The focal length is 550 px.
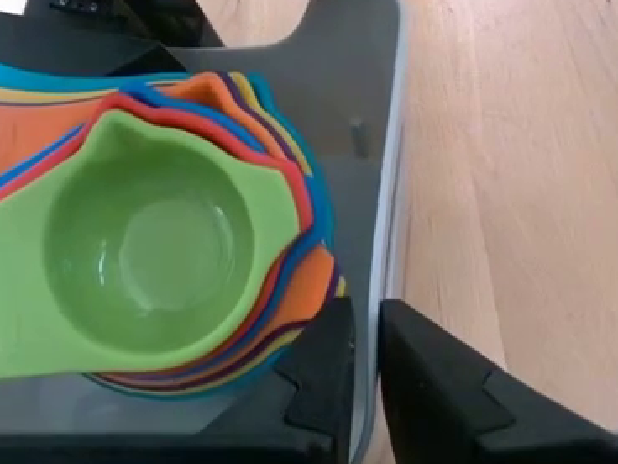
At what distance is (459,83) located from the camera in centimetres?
22.0

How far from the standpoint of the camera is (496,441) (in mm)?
57

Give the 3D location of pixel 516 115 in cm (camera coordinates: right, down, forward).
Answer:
(7.9, -4.4, 20.5)

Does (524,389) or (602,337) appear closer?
(524,389)

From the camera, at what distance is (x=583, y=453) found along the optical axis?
41 mm

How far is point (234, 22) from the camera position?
273 mm

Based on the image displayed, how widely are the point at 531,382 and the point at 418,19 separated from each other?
0.166 m

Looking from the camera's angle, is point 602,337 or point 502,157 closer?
point 602,337

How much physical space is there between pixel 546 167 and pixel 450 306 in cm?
6.3

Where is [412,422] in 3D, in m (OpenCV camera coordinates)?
(0.016, 0.030, 0.085)

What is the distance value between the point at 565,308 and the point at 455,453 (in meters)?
0.112

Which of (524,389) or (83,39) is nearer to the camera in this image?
(524,389)

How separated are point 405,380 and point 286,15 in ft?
0.731

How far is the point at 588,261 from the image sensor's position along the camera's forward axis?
16.9 cm

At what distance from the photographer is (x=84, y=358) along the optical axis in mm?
118

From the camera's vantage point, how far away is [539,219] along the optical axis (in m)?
0.181

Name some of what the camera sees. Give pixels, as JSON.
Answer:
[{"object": "measuring cups", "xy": [146, 263]}]

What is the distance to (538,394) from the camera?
66 mm
